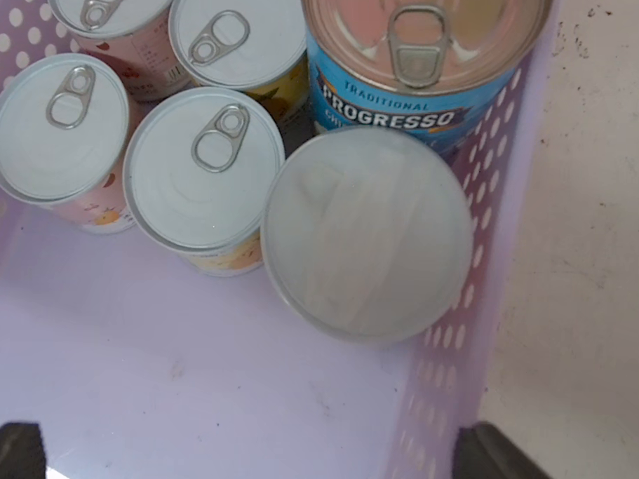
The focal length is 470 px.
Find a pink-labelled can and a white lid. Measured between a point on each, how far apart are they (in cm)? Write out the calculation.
Pink-labelled can: pixel (66, 116), depth ≈ 23.7 cm
White lid: pixel (365, 229), depth ≈ 17.4 cm
Difference across the image ≈ 14.4 cm
Depth difference = 23.7 - 17.4 = 6.3 cm
Straight-line distance = √(difference across the image² + depth difference²) = √(14.4² + 6.3²) = 15.7 cm
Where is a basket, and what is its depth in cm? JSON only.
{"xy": [248, 445], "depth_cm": 23.5}
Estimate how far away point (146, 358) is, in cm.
25.5
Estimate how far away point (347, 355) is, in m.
0.241
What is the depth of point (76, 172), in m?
0.226
